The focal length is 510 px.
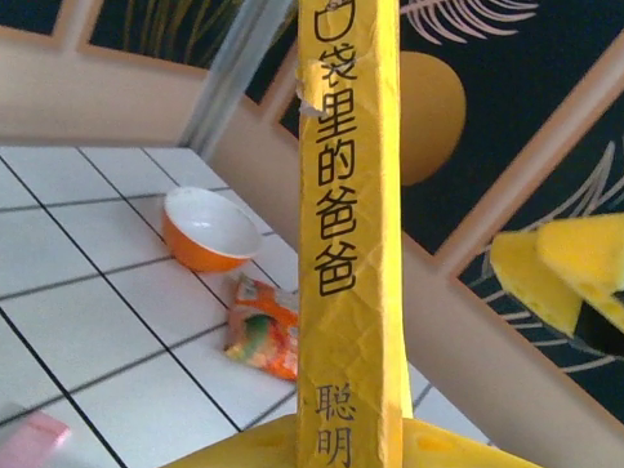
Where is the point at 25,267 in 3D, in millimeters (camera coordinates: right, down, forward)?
(-247, 29, 446)

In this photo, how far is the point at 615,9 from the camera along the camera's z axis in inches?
21.60

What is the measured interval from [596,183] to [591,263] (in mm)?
448

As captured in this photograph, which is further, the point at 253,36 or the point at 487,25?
the point at 253,36

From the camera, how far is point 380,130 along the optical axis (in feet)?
0.24

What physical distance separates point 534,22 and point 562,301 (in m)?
0.46

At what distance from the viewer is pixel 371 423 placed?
0.07 metres

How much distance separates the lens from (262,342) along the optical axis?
19.37 inches

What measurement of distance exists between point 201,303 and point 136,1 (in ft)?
1.19

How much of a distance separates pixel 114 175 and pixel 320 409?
24.46 inches

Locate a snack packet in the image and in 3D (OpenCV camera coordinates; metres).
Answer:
(262,322), at (-0.049, 0.089, 0.509)

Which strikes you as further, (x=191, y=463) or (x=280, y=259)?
(x=280, y=259)

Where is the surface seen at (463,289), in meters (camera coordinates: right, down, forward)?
(0.204, 0.075, 0.674)

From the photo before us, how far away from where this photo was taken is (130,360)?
0.43m

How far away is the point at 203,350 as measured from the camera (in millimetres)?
482

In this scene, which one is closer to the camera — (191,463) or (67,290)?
(191,463)

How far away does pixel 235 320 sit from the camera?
1.677ft

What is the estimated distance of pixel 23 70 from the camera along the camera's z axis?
0.57 m
